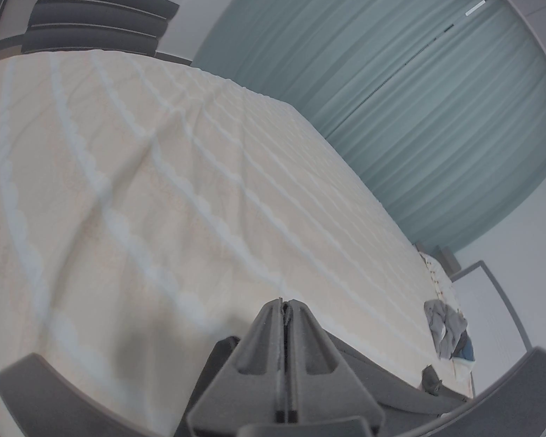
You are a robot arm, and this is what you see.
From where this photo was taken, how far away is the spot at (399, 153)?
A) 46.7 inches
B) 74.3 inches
A
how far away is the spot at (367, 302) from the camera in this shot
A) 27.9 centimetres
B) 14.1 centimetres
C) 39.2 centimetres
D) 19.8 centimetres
A
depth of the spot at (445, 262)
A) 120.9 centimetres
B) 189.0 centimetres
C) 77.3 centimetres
A
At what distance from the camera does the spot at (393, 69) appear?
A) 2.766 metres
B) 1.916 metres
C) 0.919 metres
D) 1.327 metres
C
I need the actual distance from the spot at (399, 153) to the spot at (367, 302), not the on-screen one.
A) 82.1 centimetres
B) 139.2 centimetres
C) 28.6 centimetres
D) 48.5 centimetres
B
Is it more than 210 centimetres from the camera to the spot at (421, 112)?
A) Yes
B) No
B
